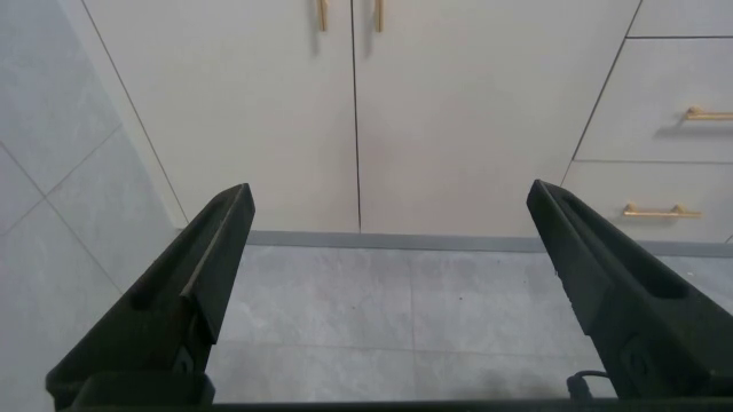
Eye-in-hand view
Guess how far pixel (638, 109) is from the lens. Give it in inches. I'd estimate 25.7in.
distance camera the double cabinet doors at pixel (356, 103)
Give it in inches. The double cabinet doors at pixel (356, 103) sits about 26.1in away.
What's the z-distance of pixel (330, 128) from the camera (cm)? About 70.2cm.
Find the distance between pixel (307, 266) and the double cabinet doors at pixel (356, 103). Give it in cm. It comes to 49.0cm.
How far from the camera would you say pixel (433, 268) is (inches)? 38.4in.
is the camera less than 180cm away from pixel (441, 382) Yes.
